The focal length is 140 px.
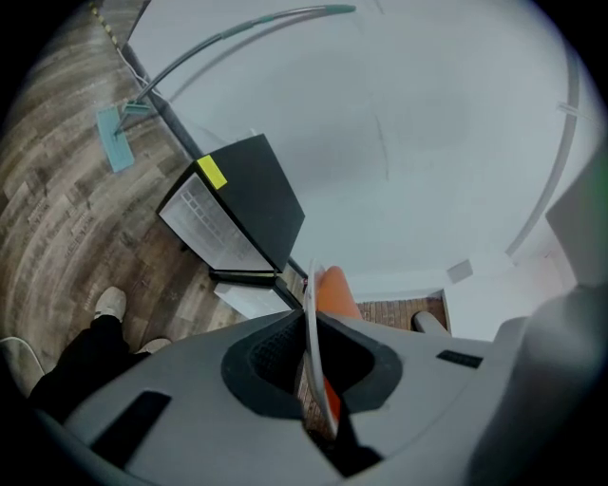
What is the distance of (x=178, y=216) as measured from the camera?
0.505 m

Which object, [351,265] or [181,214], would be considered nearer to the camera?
[181,214]

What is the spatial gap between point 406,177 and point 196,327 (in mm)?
1247

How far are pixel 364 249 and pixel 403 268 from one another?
46.6cm

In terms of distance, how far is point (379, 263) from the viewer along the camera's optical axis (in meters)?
1.079

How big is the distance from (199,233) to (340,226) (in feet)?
2.462

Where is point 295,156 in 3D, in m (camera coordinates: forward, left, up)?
(0.565, 0.038, 0.374)

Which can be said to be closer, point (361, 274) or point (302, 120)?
point (302, 120)

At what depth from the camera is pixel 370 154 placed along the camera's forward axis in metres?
0.498

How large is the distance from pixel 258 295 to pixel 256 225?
1.114 ft

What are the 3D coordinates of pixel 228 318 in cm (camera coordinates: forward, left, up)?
(75.4, 46.4, -46.6)

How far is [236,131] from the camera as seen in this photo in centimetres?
50.4

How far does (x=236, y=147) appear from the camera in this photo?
362 mm

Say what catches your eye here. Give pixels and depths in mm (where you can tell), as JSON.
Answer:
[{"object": "carrot", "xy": [332, 289]}, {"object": "plate", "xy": [313, 352]}, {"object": "fridge", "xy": [242, 204], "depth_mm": 374}]

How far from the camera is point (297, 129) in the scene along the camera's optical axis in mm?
476

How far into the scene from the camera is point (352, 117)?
404 millimetres

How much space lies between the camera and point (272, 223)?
1.584 feet
